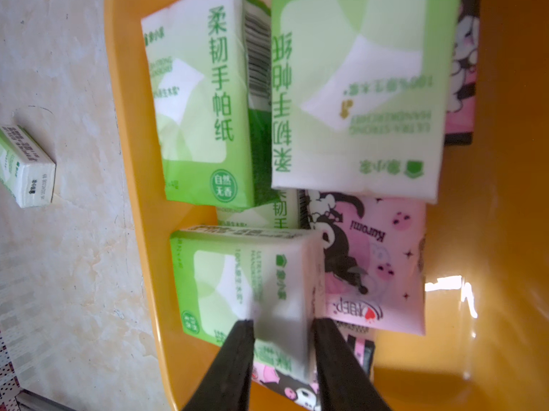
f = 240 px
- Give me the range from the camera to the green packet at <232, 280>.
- 10.4 cm
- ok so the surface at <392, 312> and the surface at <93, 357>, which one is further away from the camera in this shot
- The surface at <93, 357>
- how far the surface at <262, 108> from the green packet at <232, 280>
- 6.7 cm
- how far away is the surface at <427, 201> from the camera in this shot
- 6.6 cm
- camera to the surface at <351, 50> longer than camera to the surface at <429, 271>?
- No
